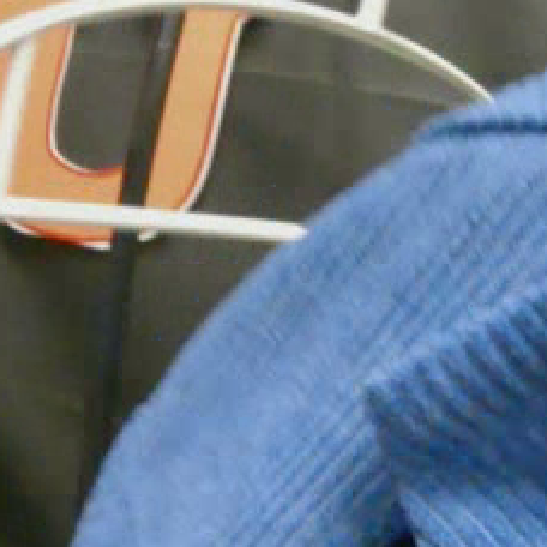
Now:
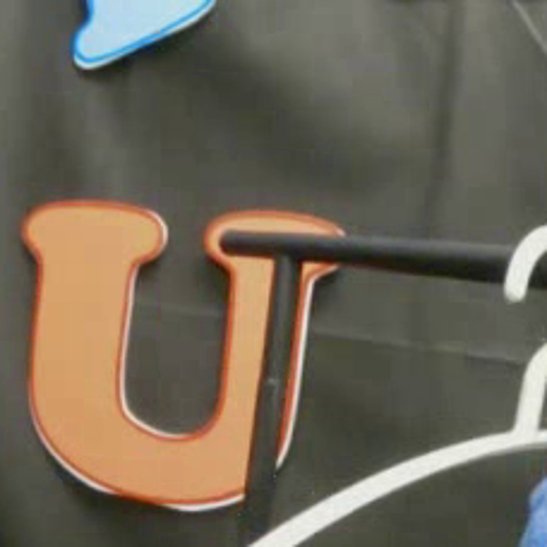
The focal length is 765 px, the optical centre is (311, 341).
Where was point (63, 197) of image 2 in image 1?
out of view
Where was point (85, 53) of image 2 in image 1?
out of view
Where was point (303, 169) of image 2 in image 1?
out of view
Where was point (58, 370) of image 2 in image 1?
out of view
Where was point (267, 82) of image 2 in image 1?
out of view
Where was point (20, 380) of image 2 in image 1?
out of view
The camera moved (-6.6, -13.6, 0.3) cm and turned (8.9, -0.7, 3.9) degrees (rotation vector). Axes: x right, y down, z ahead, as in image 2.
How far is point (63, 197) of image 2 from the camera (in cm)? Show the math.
In image 1: out of view, so can't triangulate
Depth by eye ≈ 66.7 cm
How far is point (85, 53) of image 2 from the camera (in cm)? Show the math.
In image 1: out of view, so can't triangulate
Depth by eye ≈ 65.4 cm
